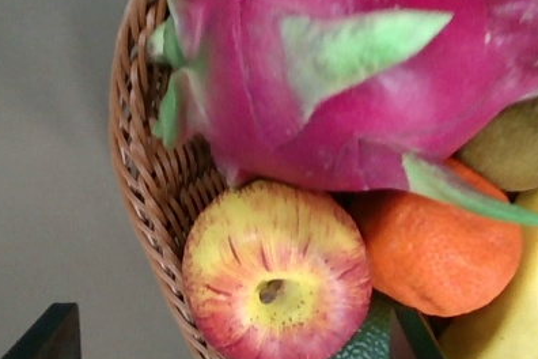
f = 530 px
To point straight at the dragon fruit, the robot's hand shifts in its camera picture up.
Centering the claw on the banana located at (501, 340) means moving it 11.8 centimetres right and 3.8 centimetres down.
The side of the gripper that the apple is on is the right.
